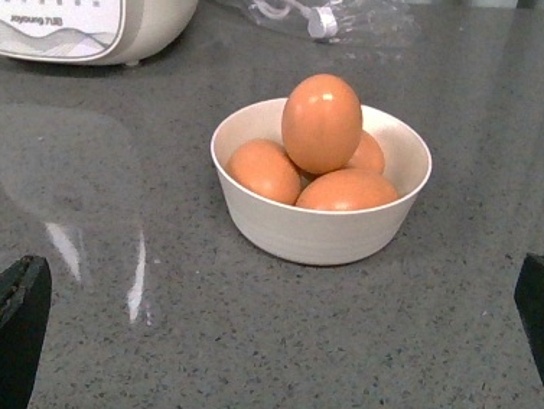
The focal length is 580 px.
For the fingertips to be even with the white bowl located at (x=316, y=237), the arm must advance 14 centimeters.
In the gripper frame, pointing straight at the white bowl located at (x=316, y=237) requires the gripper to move down.
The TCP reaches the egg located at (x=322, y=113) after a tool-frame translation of 4 centimeters to the right, 6 centimeters down and 19 centimeters forward.
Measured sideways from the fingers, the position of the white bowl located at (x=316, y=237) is 4 centimeters to the right.
